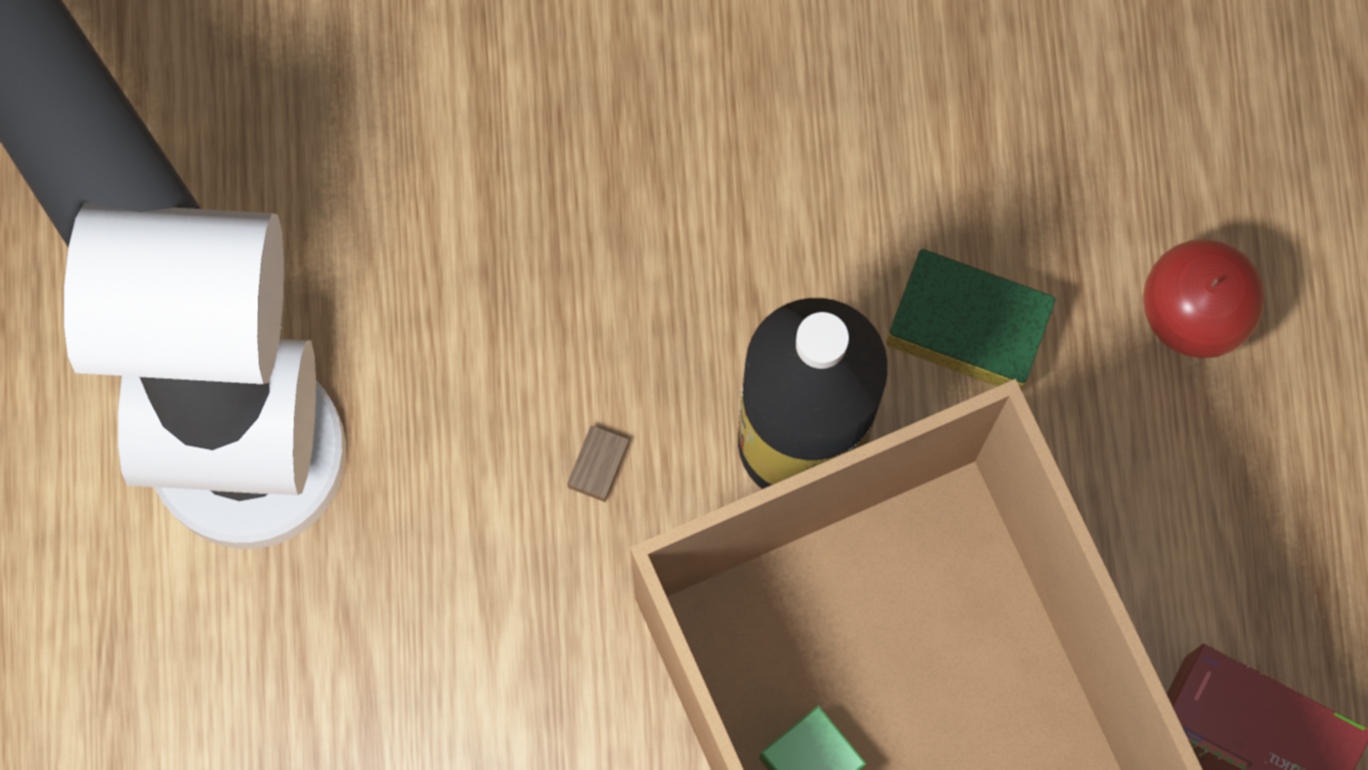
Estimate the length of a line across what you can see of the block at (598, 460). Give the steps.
Real span: about 4.6 cm
Edges: (585, 494), (610, 433)
Span in pixels = sqrt((610 - 585)^2 + (494 - 433)^2) = 66 px
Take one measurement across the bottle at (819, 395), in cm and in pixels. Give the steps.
Real span: about 8.5 cm
Edges: (742, 387), (880, 402)
Span in pixels = sqrt((880 - 742)^2 + (402 - 387)^2) = 139 px
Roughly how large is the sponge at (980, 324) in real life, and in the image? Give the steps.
Real span: about 10.0 cm
Edges: (901, 296), (1039, 346)
Span in pixels = sqrt((1039 - 901)^2 + (346 - 296)^2) = 147 px
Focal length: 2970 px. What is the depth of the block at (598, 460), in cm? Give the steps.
Distance = focal length * real span / span in pixels = 2970 * 4.6 / 66 = 207.0 cm
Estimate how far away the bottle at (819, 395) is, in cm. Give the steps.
Distance = focal length * real span / span in pixels = 2970 * 8.5 / 139 = 181.6 cm
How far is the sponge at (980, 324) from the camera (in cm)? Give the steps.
Distance = focal length * real span / span in pixels = 2970 * 10.0 / 147 = 202.0 cm
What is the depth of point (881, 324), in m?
2.07
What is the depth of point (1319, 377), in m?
2.06
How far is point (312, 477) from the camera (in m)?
2.01
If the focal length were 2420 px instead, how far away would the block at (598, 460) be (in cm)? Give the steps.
Distance = focal length * real span / span in pixels = 2420 * 4.6 / 66 = 168.7 cm
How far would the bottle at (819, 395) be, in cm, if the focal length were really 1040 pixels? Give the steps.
Distance = focal length * real span / span in pixels = 1040 * 8.5 / 139 = 63.6 cm
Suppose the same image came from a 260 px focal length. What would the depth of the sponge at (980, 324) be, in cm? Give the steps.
Distance = focal length * real span / span in pixels = 260 * 10.0 / 147 = 17.7 cm
